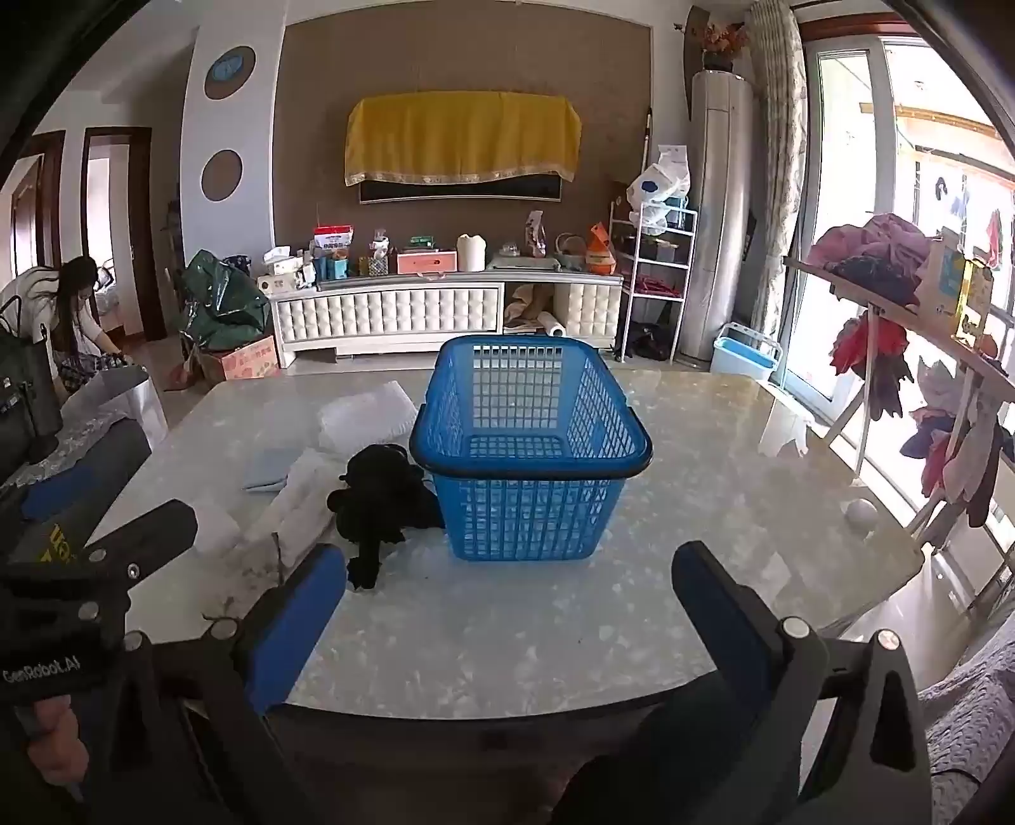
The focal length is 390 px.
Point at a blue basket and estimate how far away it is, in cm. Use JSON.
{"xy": [526, 433], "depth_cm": 48.8}
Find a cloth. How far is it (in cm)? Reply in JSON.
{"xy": [417, 136], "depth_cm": 139.4}
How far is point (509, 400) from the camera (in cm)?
46.7
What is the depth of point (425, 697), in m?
0.220
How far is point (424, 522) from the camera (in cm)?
35.0
